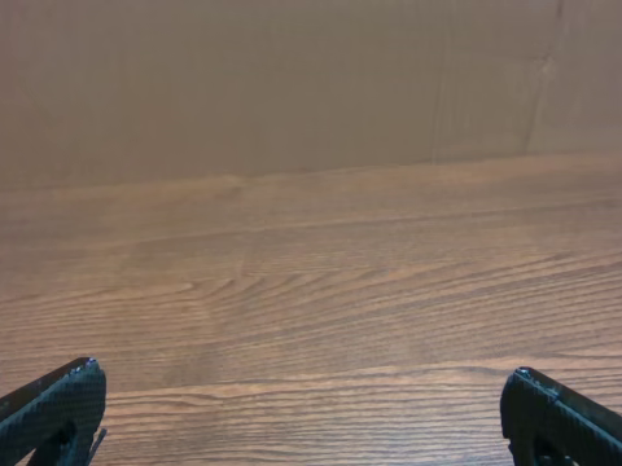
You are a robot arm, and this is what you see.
- What's the z-distance of the surface at (x=411, y=154) from the camera?
- 62.9 cm
- How much deeper does the plain brown wall located at (x=279, y=78) sit in the image than the surface at (x=188, y=284)?
- 14.5 cm
- Could you figure out which of the surface at (x=550, y=39) and the surface at (x=434, y=234) is farther away?
- the surface at (x=550, y=39)
